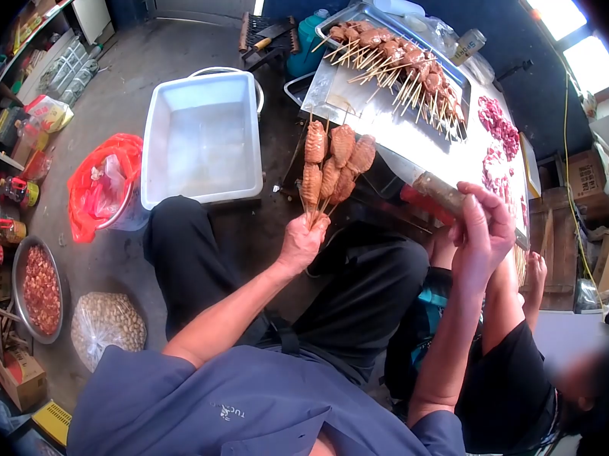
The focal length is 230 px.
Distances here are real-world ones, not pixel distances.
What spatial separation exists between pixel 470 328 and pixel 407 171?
0.231 meters

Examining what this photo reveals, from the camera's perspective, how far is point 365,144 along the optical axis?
0.376m

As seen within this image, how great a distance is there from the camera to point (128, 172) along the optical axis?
1.606 feet

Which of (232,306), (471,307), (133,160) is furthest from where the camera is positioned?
(133,160)

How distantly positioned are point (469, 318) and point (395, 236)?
252 mm

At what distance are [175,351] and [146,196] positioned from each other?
33.8 cm

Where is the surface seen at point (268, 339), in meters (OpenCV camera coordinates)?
(-0.066, 0.209, 0.398)

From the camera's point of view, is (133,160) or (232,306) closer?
(232,306)

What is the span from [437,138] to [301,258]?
38.5 cm

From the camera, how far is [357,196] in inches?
35.64

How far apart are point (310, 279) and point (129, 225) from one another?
658 millimetres

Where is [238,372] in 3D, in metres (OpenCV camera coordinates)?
(-0.082, 0.180, 0.241)

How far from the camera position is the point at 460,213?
22.3 cm

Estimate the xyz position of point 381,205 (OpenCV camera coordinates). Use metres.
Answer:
(0.304, -0.089, 0.889)

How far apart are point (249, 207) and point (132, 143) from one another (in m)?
0.462

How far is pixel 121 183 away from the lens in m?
0.485

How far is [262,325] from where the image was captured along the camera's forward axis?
43.0cm

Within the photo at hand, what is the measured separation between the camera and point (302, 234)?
1.279 ft

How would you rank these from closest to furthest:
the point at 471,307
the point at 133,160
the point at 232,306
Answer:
the point at 471,307 < the point at 232,306 < the point at 133,160

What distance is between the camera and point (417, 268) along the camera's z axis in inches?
15.25

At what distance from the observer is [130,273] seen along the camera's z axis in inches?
25.85
